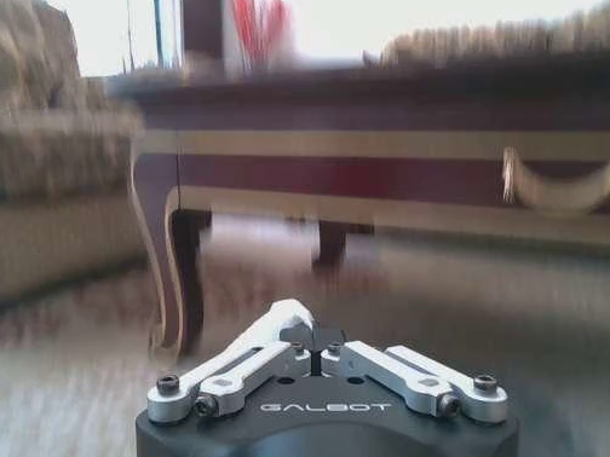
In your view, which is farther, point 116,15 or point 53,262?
point 116,15

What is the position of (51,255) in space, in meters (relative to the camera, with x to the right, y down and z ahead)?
(-0.629, 0.067, 1.143)

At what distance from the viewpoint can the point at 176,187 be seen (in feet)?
2.507

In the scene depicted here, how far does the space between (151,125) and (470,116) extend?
488mm

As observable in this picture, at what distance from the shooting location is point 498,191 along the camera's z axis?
53.7 centimetres

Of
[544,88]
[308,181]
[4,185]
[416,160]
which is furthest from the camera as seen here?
[4,185]

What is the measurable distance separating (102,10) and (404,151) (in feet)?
9.706

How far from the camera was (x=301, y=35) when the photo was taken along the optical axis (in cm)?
249.1

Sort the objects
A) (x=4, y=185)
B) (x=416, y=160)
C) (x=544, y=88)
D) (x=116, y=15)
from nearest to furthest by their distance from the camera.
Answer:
(x=544, y=88), (x=416, y=160), (x=4, y=185), (x=116, y=15)

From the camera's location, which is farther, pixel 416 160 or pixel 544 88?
pixel 416 160

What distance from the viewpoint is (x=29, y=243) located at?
107.6cm

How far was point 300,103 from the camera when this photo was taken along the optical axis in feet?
2.078

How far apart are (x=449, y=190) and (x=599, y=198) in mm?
150

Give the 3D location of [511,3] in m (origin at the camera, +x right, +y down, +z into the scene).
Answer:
(0.885, -0.972, 2.050)

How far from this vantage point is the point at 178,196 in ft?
2.519

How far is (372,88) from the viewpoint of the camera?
57.8cm

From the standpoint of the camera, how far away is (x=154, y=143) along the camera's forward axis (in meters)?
0.762

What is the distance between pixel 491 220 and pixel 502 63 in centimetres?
17.2

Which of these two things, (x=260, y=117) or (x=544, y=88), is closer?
(x=544, y=88)

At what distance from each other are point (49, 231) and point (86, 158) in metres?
0.200

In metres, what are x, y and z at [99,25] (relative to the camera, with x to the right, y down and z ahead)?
(-1.287, -1.273, 2.890)

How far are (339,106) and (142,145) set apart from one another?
1.167 ft

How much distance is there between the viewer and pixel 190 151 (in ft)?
2.405
